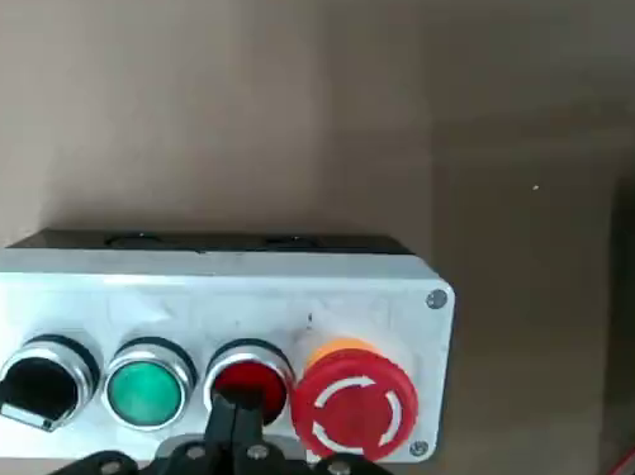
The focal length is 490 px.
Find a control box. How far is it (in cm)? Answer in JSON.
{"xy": [98, 341], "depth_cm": 16.5}
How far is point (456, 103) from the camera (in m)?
0.21
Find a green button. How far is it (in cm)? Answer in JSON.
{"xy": [143, 392], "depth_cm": 15.8}
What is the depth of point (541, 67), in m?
0.21
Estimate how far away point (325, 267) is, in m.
0.17
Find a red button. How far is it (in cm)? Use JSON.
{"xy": [355, 402], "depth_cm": 14.8}
